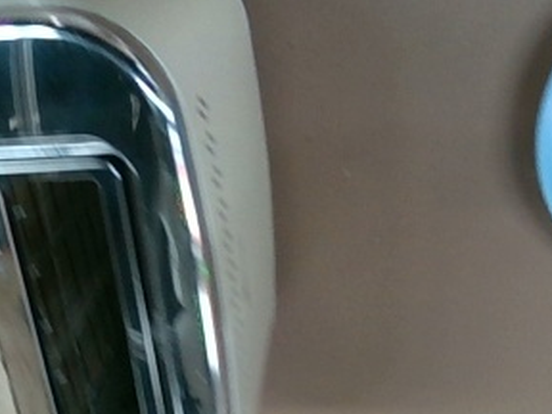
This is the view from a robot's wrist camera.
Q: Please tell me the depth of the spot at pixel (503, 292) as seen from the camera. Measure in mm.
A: The camera is 453 millimeters from the spot at pixel (503, 292).
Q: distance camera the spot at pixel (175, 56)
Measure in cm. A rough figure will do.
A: Estimated at 25 centimeters.
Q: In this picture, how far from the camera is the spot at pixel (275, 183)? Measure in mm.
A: It's 434 millimeters away.
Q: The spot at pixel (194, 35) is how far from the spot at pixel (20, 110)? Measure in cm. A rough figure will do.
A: Best guess: 8 centimeters.
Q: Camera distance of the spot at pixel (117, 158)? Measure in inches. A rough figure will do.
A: Close to 9 inches.
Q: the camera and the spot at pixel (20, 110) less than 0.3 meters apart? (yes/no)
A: yes
